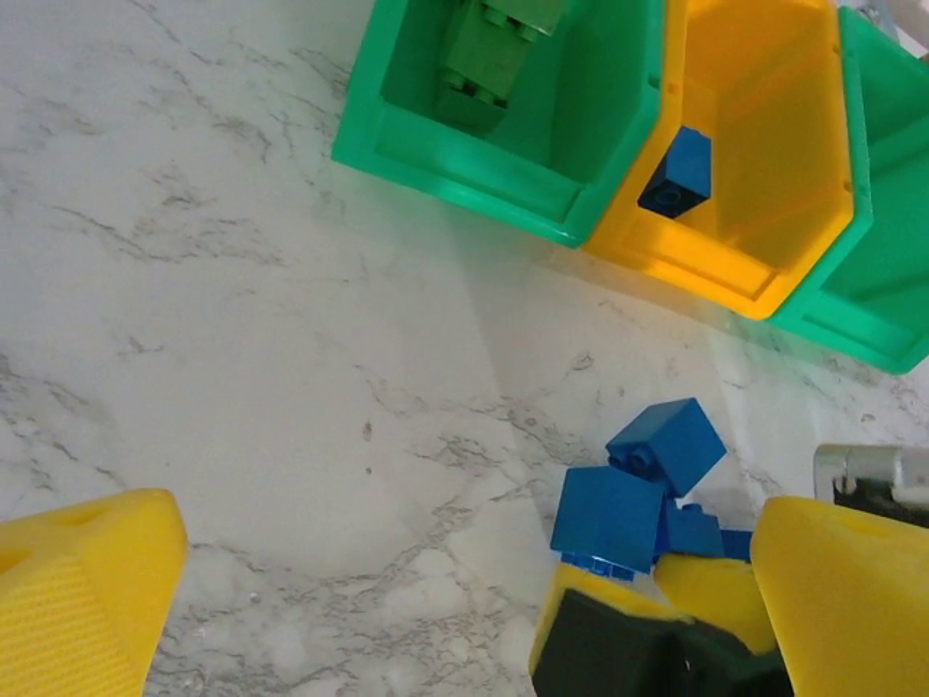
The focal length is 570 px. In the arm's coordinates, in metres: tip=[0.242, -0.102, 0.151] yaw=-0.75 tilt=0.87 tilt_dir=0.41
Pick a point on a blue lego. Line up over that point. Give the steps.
Blue lego: at (681, 173)
Where the gripper would land: (309, 507)
Offset right in the picture ≈ 0.170 m
Offset up in the picture ≈ 0.171 m
Picture right, in the arm's axes = (cos(yaw), sin(yaw)) = (cos(-0.75), sin(-0.75)) = (0.732, -0.682)
Picture up, in the arm's axes = (-sin(yaw), cos(yaw)) = (0.682, 0.732)
Move = offset right · picture right + offset up · picture up = 0.170 · (0.732, -0.682) + 0.171 · (0.682, 0.732) = (0.241, 0.009) m
Goal = tip + move = (0.242, -0.102) + (0.241, 0.009) = (0.483, -0.093) m
Distance to move = √(0.241² + 0.009²) = 0.241 m
Lined up before the move (within 0.02 m)? 0.241 ≥ 0.02, so no
